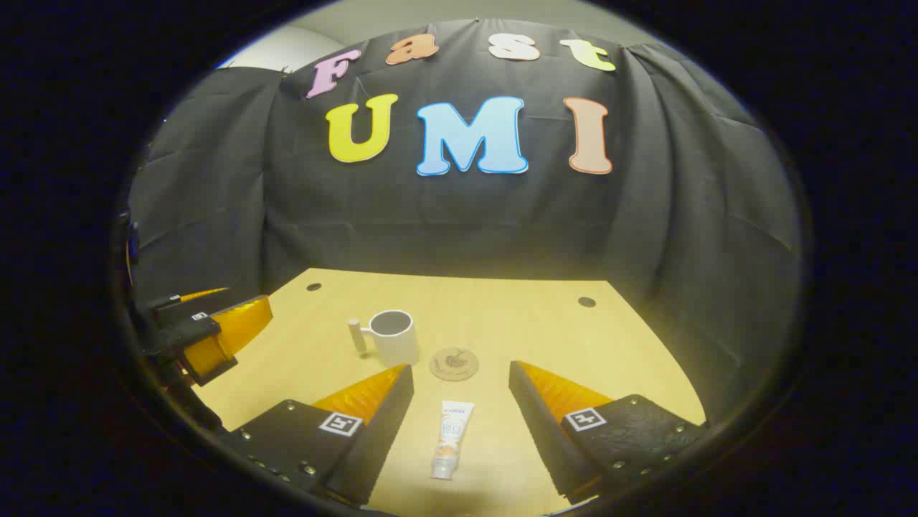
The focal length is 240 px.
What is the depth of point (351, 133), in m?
0.618
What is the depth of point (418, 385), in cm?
30.7
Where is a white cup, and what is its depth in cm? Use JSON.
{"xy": [396, 345], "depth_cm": 31.1}
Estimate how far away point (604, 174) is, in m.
0.534
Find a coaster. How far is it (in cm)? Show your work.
Pixel: (454, 361)
Endpoints: (429, 364), (478, 364)
Apparent size = 478 - 429 = 49 px
Actual size ~ 7.5 cm
Distance from the camera = focal length * actual size / apparent size = 240 * 7.5 / 49 = 36.7 cm
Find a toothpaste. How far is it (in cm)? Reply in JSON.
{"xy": [457, 410], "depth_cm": 26.2}
